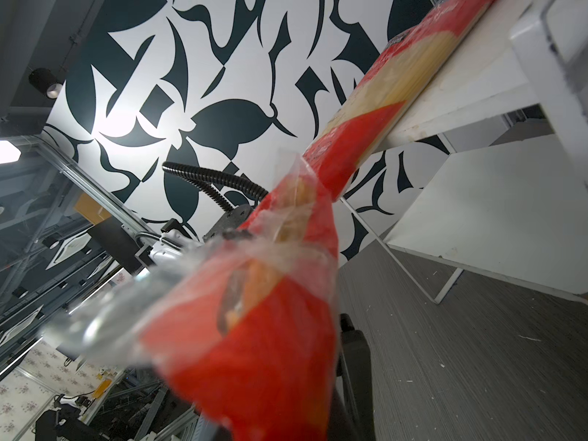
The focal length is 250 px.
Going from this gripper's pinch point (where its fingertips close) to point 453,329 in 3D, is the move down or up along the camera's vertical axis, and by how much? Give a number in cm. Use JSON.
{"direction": "down", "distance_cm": 11.6}

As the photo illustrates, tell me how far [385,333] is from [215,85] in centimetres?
71.2

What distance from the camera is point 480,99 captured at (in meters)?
0.139

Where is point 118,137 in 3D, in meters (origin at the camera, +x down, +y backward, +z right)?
(-0.235, -0.738, -0.530)

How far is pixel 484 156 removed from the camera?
377mm

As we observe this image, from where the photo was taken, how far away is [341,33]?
24.84 inches

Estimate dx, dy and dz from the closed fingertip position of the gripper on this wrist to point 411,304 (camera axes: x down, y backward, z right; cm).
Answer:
(10.7, -40.7, 23.9)

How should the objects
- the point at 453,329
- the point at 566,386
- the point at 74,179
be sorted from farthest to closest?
the point at 74,179 > the point at 453,329 > the point at 566,386

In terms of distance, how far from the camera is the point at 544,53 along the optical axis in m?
0.100

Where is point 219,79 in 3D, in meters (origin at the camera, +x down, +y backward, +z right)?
(-0.360, -0.674, -0.203)

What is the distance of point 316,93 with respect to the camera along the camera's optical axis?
68.1cm

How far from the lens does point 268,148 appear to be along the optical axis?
2.422ft

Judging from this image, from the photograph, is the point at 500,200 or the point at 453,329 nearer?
the point at 500,200

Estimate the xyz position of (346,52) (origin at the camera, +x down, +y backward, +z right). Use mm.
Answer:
(-406, -645, 134)

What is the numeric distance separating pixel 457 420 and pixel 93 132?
0.977 metres

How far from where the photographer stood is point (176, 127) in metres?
0.724

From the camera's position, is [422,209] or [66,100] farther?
[66,100]

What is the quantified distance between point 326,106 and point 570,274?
0.609m

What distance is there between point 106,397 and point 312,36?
3.448 meters

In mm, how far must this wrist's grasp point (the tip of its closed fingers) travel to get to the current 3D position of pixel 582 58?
161

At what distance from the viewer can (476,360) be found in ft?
1.165

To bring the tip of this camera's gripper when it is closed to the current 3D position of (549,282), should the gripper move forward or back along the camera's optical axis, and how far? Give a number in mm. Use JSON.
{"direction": "forward", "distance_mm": 116}

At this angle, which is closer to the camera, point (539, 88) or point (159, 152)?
point (539, 88)

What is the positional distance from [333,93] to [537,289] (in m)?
0.608

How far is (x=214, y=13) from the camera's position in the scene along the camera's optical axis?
62.1cm

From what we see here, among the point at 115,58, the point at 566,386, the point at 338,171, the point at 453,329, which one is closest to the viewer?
the point at 338,171

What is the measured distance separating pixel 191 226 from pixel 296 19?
64.8 cm
